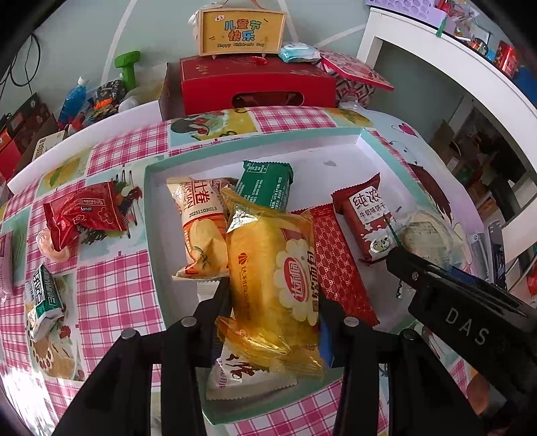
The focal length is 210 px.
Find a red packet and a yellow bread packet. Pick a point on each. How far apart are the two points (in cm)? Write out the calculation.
Red packet: at (340, 280), depth ≈ 15.8 cm
Yellow bread packet: at (273, 329), depth ≈ 7.9 cm
Difference across the image ≈ 5.7 cm
Depth difference = 15.8 - 7.9 = 7.9 cm
Total distance = √(difference across the image² + depth difference²) = √(5.7² + 7.9²) = 9.7 cm
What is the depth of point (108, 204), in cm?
16.9
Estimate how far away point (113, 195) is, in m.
0.185
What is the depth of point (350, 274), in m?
0.161
